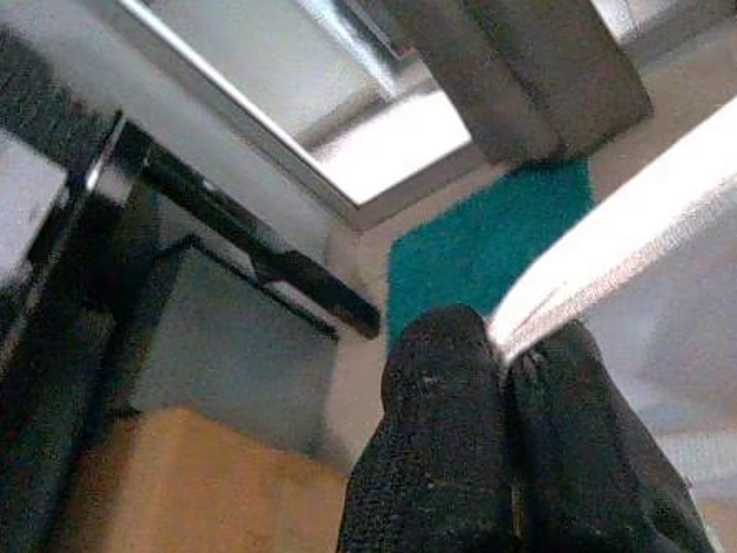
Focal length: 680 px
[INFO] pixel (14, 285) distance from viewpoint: 96.0 centimeters
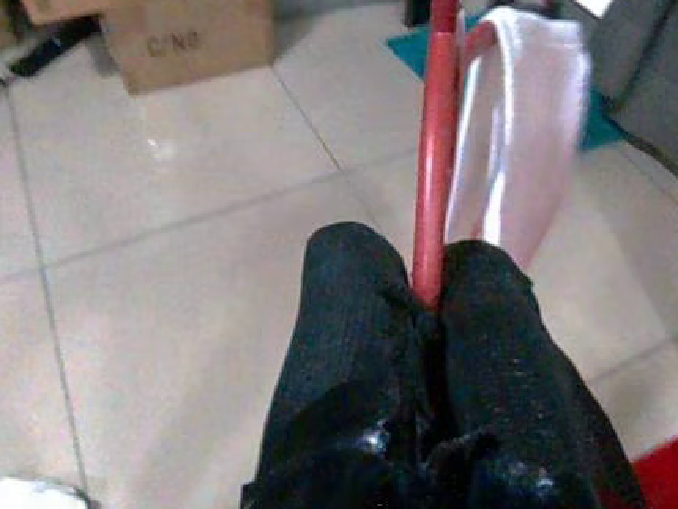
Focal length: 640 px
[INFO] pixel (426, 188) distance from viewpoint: 8.6 centimeters
